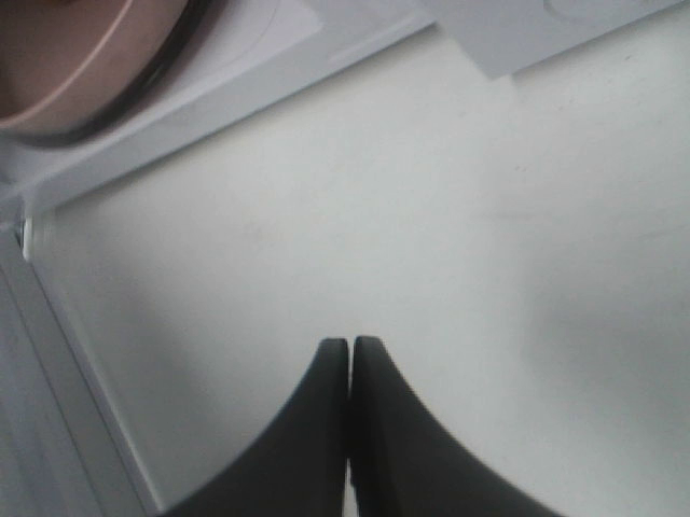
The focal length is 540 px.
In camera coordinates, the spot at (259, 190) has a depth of 27.2 centimeters.
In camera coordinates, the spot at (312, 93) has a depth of 26.1 centimeters.
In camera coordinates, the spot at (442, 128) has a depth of 22.3 centimeters.
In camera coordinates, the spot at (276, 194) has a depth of 26.5 centimeters.
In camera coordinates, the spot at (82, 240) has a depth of 34.4 centimeters.
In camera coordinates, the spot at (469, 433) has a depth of 19.8 centimeters.
